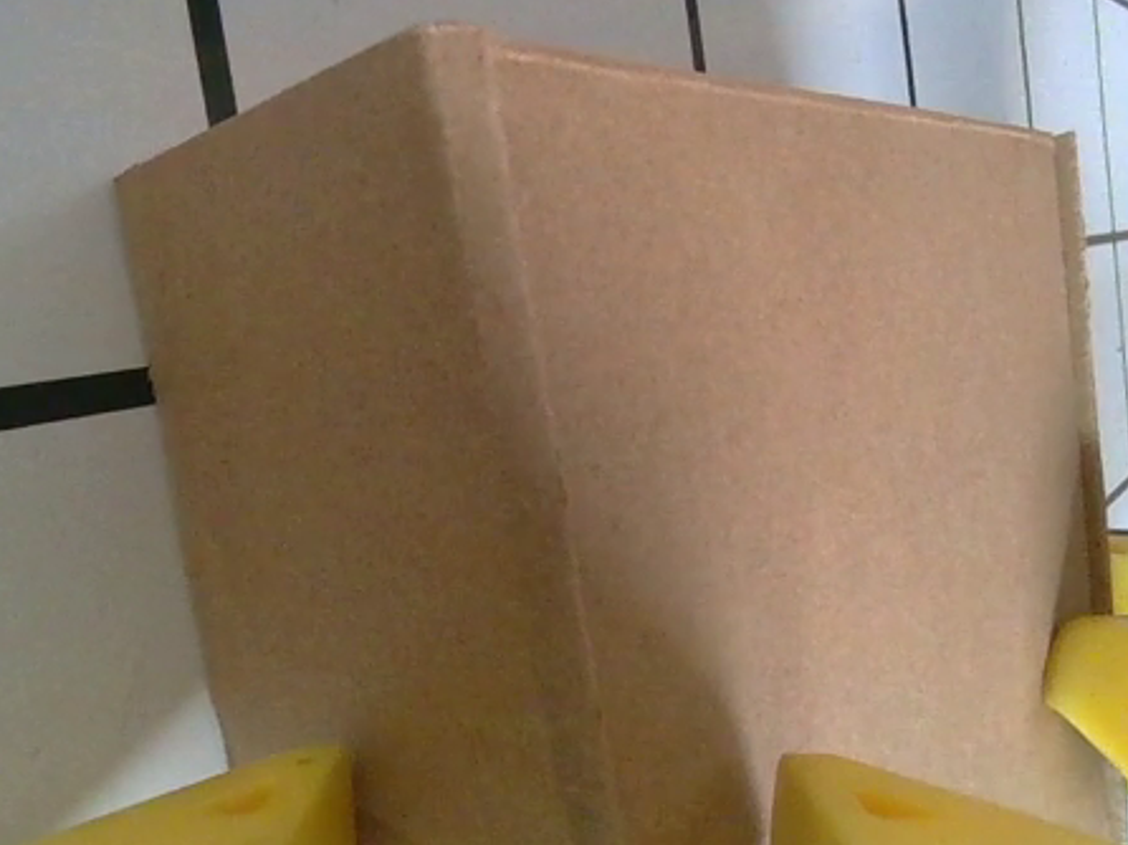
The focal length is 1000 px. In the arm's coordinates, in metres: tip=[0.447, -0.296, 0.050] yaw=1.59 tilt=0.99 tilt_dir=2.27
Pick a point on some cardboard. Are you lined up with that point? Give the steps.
Cardboard: at (631, 416)
Going straight down, the gripper lands at: (564, 800)
Gap right in the picture ≈ -0.007 m, ignoring height (the point only appears right of the landing spot because of the viewpoint)
Gap up in the picture ≈ 0.034 m
Picture right, in the arm's axes = (cos(yaw), sin(yaw)) = (cos(1.59), sin(1.59)) = (-0.019, 1.000)
Picture up, in the arm's axes = (-sin(yaw), cos(yaw)) = (-1.000, -0.019)
Move = gap right · picture right + gap up · picture up = -0.007 · (-0.019, 1.000) + 0.034 · (-1.000, -0.019) = (-0.034, -0.008) m
New position = tip + move = (0.447, -0.296) + (-0.034, -0.008) = (0.413, -0.304) m
Distance to move = √((-0.034)² + (-0.008)²) = 0.035 m
Lined up (within 0.02 m)? 0.035 ≥ 0.02, so no
